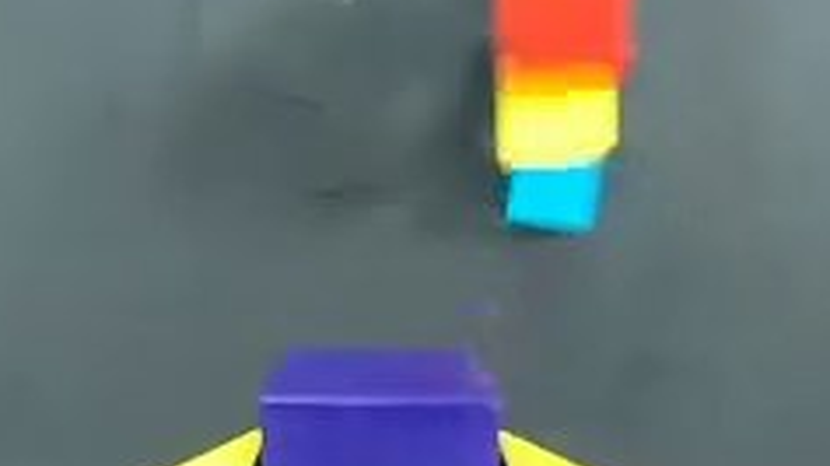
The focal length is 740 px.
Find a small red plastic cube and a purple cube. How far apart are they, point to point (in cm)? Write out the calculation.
Small red plastic cube: at (558, 5), depth ≈ 17.6 cm
Purple cube: at (379, 436), depth ≈ 8.9 cm
Gap across the image ≈ 8.6 cm
Depth gap = 17.6 - 8.9 = 8.7 cm
Straight-line distance = sqrt(gap across the image^2 + depth gap^2) = sqrt(8.6^2 + 8.7^2) = 12.2 cm
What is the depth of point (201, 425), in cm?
29.7
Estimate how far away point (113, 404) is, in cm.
30.4
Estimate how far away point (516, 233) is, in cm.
28.7
